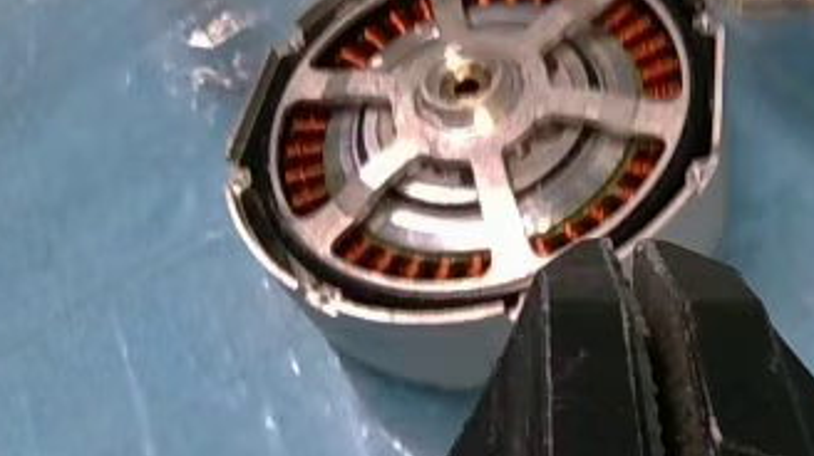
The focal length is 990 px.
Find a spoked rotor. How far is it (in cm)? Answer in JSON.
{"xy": [452, 117], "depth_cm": 17.9}
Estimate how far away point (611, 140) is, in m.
0.170
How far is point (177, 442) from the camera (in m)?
0.190
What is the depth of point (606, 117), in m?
0.171
